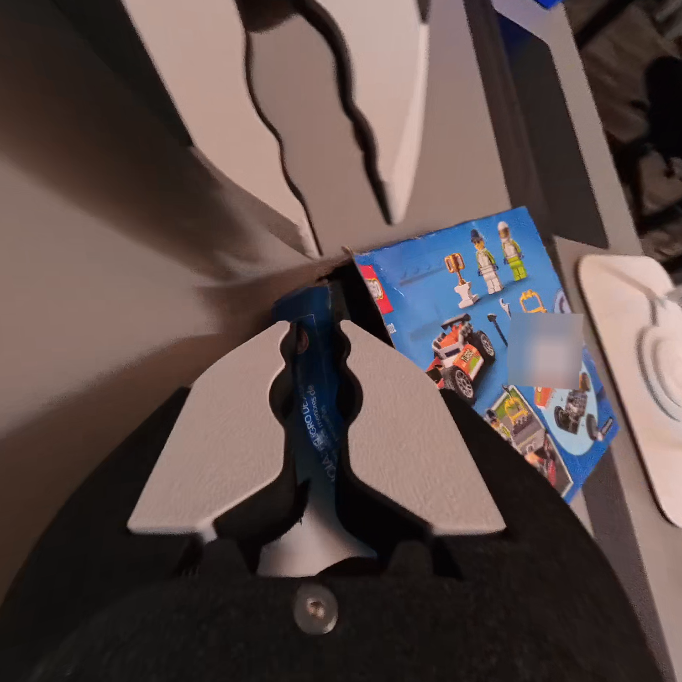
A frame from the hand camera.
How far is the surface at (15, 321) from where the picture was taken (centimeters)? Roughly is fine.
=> Roughly 13 centimetres from the viewpoint.
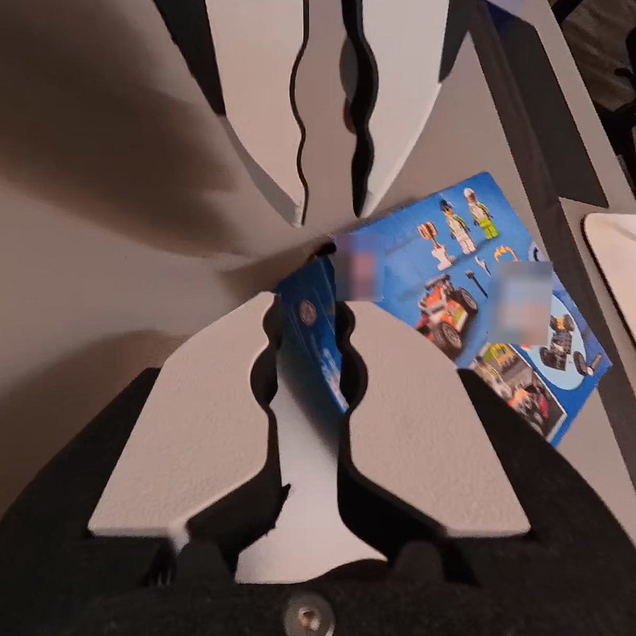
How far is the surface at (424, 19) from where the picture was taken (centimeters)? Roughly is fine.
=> Roughly 12 centimetres from the viewpoint.
